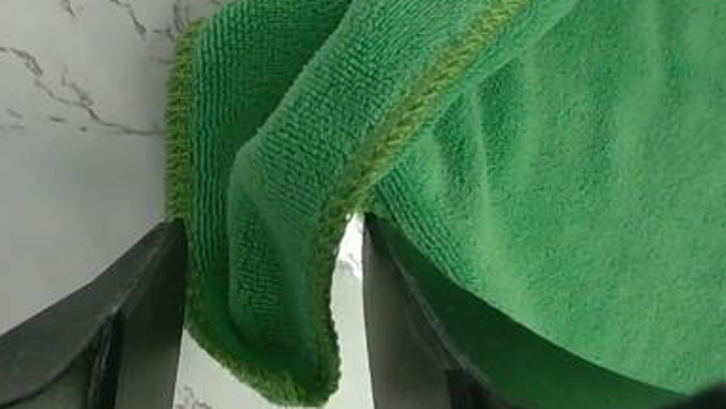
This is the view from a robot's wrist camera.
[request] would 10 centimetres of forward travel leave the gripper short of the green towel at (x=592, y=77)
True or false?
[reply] False
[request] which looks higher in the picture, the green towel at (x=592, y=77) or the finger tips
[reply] The green towel at (x=592, y=77)
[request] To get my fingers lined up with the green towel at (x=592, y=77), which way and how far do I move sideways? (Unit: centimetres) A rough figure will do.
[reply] Right: 8 centimetres
